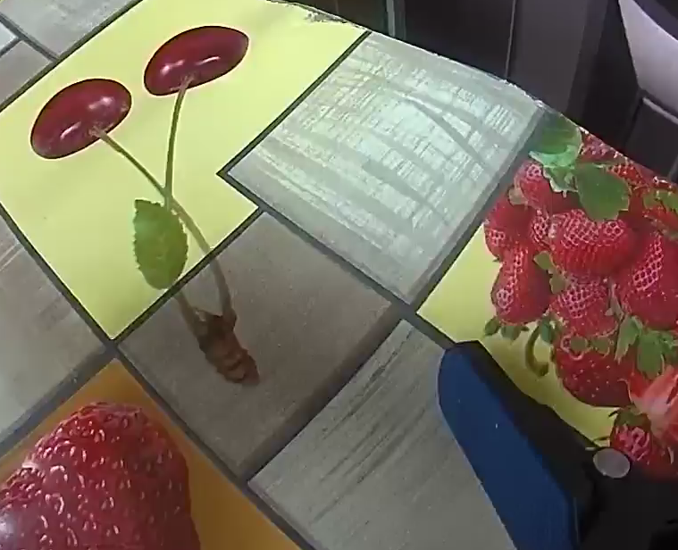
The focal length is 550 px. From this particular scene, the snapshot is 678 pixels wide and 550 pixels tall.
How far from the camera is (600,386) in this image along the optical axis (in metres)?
0.116

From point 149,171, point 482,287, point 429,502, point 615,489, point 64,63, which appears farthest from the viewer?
point 64,63

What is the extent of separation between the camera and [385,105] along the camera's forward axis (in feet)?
0.520

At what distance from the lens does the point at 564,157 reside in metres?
0.146

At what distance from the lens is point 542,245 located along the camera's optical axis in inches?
5.28

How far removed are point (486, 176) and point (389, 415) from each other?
2.69 inches

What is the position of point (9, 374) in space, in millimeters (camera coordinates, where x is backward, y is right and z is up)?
(-127, -85, -30)

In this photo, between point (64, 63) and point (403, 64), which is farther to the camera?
point (64, 63)

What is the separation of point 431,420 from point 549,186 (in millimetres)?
70

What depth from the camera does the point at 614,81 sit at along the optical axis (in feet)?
1.294

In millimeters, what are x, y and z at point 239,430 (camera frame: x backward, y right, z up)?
(-118, -21, -35)

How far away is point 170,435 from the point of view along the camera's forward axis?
118 mm

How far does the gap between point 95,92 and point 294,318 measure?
0.119 metres

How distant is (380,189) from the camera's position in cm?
14.6

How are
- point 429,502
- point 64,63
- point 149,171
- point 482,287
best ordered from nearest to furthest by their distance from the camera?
point 429,502 → point 482,287 → point 149,171 → point 64,63

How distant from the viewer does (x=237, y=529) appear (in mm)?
107

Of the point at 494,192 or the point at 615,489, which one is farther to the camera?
the point at 494,192

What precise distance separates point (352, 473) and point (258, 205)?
0.244ft

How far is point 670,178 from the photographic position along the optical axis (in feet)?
1.367

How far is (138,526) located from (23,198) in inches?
4.41

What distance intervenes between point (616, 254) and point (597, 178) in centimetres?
2.4

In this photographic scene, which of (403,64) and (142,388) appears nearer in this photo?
(142,388)

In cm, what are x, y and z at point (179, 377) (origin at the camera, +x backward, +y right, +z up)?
(-12.5, -3.7, -2.5)
